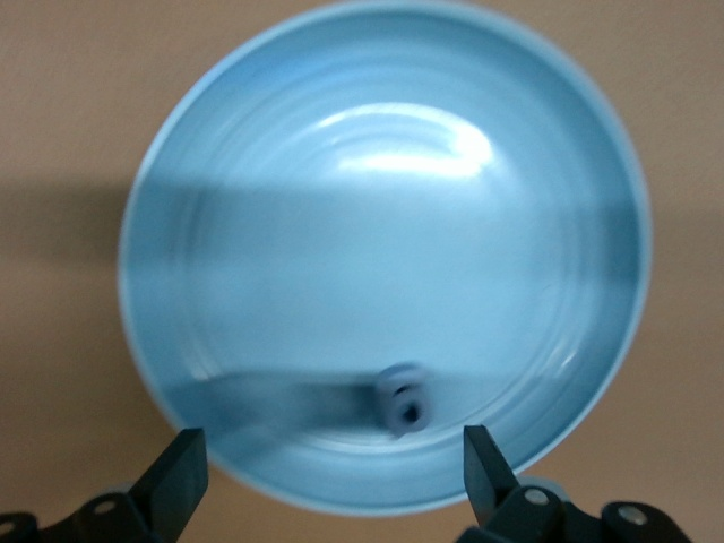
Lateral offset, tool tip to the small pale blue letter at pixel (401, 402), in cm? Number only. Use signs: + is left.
-3
